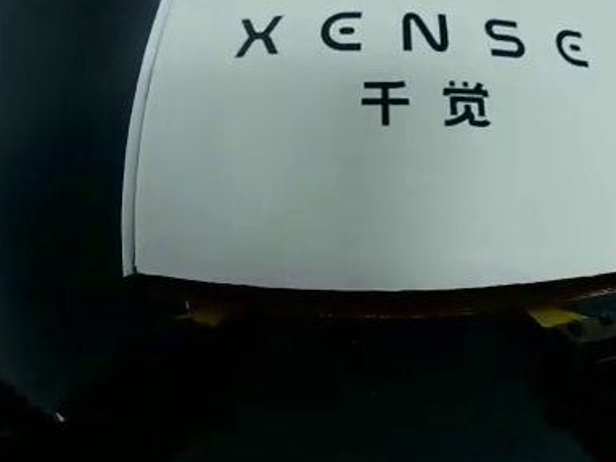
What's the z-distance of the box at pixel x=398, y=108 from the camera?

About 9.3 centimetres.

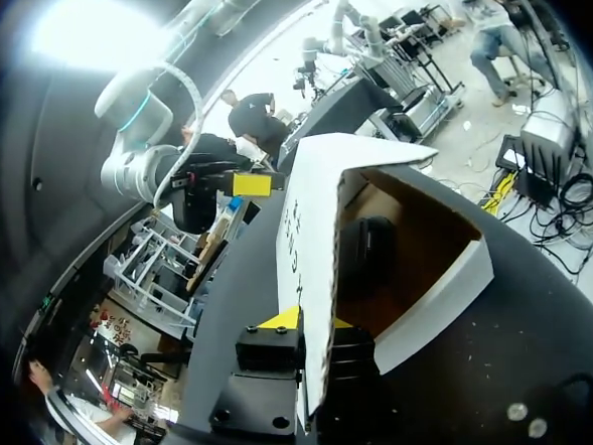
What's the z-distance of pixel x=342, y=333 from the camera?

About 7.8 centimetres.

